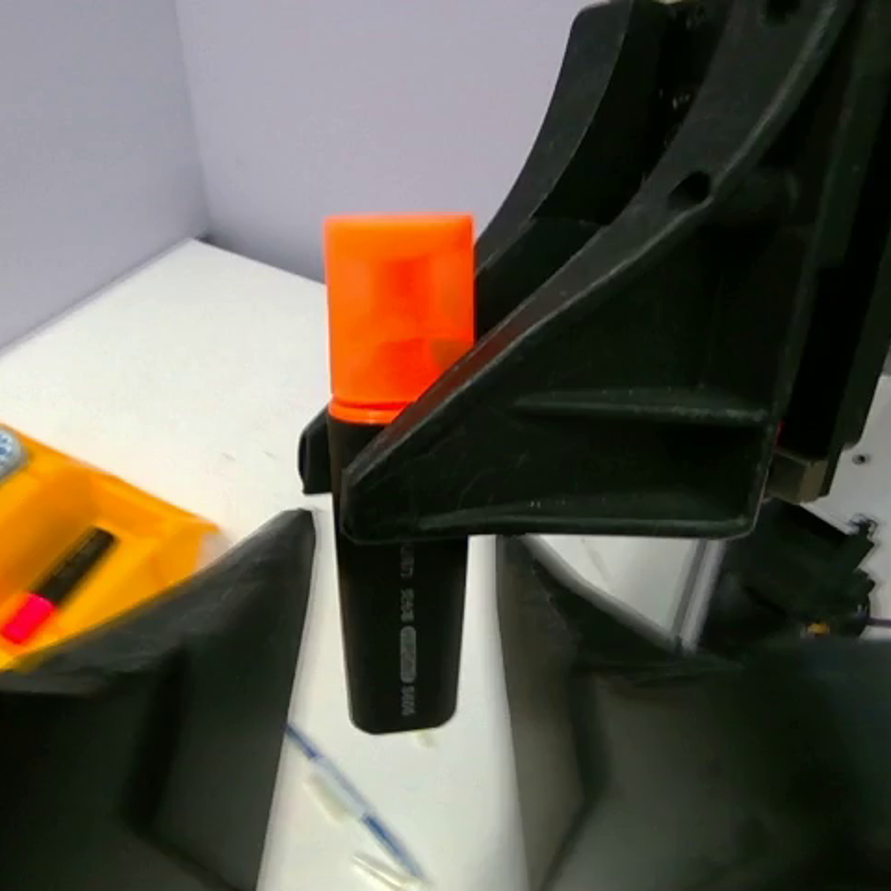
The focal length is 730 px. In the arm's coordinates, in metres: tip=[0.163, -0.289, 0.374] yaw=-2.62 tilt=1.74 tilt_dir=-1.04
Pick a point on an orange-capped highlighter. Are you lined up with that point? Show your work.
Orange-capped highlighter: at (396, 633)
Spot straight below the gripper: (399, 533)
Error right in the picture ≈ 0.000 m
Error up in the picture ≈ -0.015 m
Picture right, in the arm's axes = (cos(yaw), sin(yaw)) = (cos(-2.62), sin(-2.62)) = (-0.867, -0.498)
Picture up, in the arm's axes = (-sin(yaw), cos(yaw)) = (0.498, -0.867)
Move = error right · picture right + error up · picture up = 0.000 · (-0.867, -0.498) + (-0.015) · (0.498, -0.867) = (-0.007, 0.013) m
Target = tip + move = (0.163, -0.289) + (-0.007, 0.013) = (0.156, -0.276) m
Distance to move = √((-0.007)² + 0.013²) = 0.015 m
Lined up (within 0.02 m)? 0.015 < 0.02, so yes
